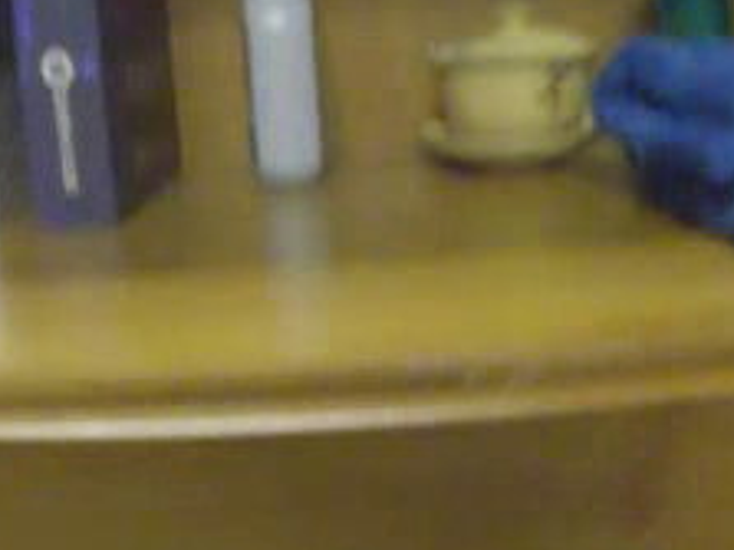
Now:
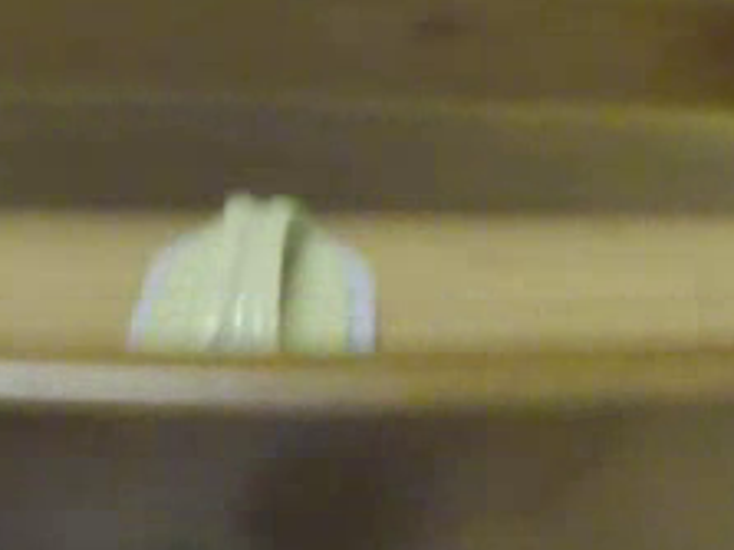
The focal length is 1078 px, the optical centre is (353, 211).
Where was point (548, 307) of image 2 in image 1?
out of view
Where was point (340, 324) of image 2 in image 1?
out of view
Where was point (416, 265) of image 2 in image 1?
out of view
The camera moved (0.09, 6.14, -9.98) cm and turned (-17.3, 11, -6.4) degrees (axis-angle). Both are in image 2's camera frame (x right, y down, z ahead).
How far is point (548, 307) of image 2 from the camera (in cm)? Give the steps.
Same point in image 1: out of view, so can't triangulate
Estimated depth ≈ 37.6 cm
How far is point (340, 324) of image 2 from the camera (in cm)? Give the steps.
Same point in image 1: out of view, so can't triangulate
Estimated depth ≈ 33.5 cm
